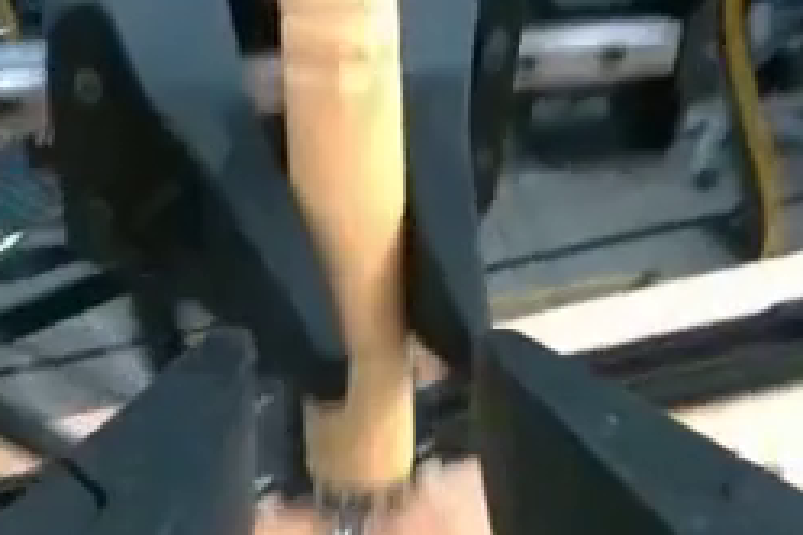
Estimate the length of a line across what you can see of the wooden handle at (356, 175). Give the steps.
Physical span ≈ 1.6 cm
Edges: (291, 178), (400, 173)
Span in the image = √((400 − 291)² + (178 − 173)²) = 109 px
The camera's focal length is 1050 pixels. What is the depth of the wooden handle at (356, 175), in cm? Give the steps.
Depth = focal length × physical span / span in the image = 1050 × 1.6 / 109 = 15.4 cm
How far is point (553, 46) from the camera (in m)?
0.220
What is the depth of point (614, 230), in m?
3.147
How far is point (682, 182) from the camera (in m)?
3.389
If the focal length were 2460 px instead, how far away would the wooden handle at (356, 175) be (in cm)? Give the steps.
Depth = focal length × physical span / span in the image = 2460 × 1.6 / 109 = 36.1 cm
